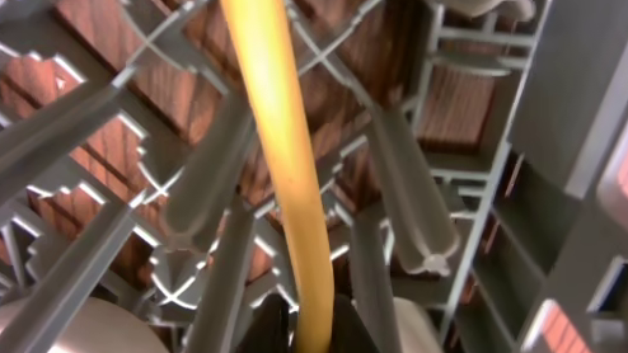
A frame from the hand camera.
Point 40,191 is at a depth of 152 mm.
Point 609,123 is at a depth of 109 mm.
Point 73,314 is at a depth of 131 mm.
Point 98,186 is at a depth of 175 mm.
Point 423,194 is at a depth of 96 mm.
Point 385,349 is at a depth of 125 mm.
